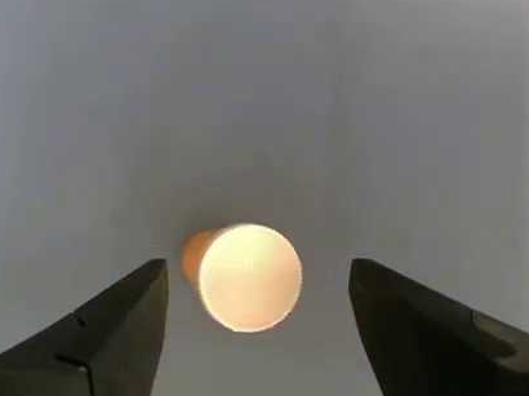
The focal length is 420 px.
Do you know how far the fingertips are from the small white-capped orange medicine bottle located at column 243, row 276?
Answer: It's 1.1 cm.
